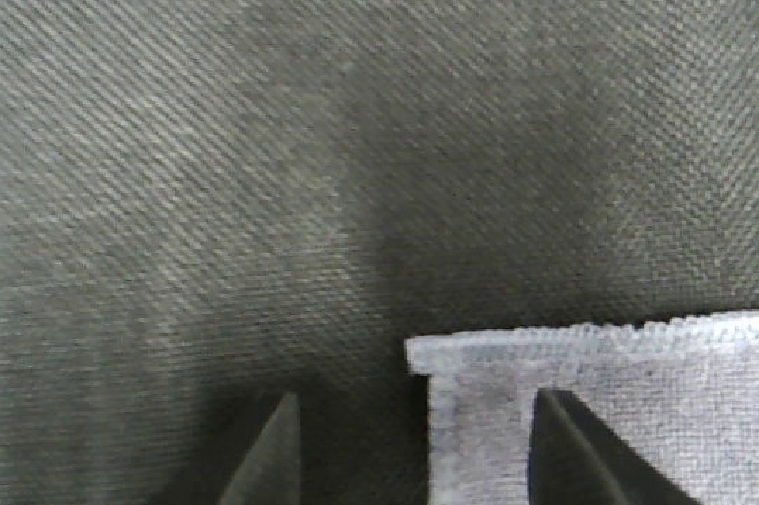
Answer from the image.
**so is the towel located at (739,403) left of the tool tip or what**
nope

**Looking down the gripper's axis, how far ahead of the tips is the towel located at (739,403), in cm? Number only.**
1.5

